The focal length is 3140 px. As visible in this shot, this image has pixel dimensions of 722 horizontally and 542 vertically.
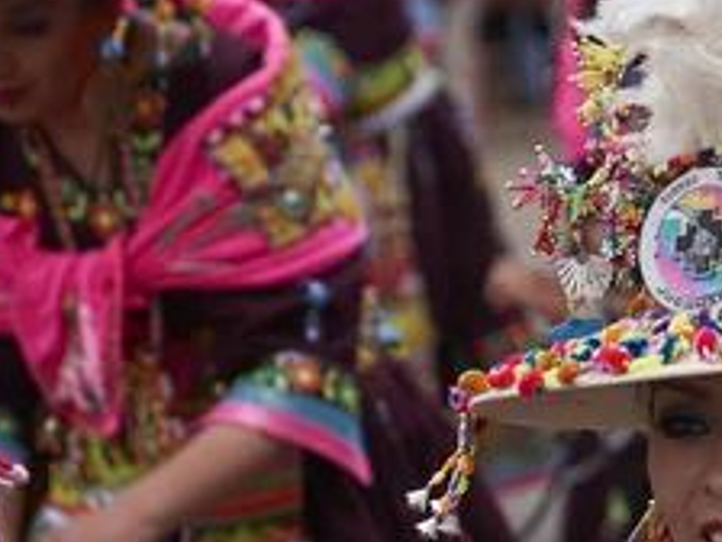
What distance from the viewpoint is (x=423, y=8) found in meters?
12.2

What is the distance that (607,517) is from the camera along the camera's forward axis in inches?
251

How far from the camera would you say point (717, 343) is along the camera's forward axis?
278 centimetres

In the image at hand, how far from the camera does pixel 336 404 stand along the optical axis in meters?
4.71

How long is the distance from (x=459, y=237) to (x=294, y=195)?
3.43 m

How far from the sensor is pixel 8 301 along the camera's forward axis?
4.75m

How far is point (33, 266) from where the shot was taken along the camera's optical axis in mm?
4747

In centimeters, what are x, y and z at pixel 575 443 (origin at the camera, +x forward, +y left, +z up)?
(671, -46, -37)

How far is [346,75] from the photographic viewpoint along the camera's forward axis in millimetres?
7726

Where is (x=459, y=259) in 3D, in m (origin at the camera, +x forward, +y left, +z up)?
(8.07, -0.25, 0.03)

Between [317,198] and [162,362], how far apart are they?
35 centimetres

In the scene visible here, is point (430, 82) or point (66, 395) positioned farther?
point (430, 82)

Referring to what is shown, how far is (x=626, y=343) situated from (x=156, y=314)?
2.00m

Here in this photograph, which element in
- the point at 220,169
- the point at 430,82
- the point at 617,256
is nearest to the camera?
the point at 617,256

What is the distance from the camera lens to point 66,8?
184 inches

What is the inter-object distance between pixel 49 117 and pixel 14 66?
0.15m

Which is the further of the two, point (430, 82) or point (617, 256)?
point (430, 82)

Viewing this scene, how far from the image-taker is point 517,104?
17.3 meters

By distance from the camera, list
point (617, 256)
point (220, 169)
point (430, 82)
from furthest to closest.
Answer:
point (430, 82)
point (220, 169)
point (617, 256)

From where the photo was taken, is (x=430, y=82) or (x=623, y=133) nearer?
(x=623, y=133)

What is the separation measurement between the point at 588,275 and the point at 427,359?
505cm

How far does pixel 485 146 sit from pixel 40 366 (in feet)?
35.9

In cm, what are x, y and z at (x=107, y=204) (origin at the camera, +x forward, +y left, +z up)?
(475, 38, 10)
